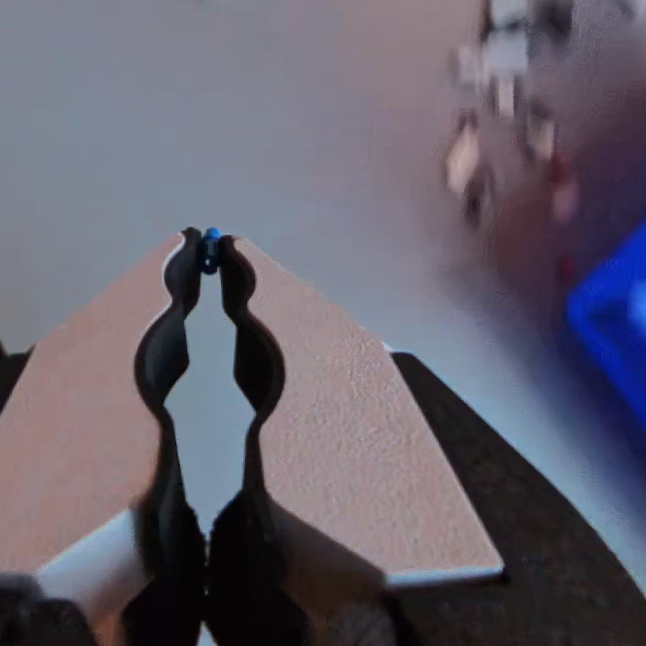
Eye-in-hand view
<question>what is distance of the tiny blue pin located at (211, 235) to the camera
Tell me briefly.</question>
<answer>Roughly 0.139 m.</answer>
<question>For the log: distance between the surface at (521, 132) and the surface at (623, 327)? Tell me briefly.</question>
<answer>Approximately 0.110 m.</answer>
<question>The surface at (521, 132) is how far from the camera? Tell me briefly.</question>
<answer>Depth: 0.316 m.</answer>
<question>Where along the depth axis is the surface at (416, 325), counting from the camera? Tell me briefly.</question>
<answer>Roughly 0.278 m.</answer>
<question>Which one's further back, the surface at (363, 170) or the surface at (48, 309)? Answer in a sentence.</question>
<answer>The surface at (363, 170) is the more distant one.</answer>
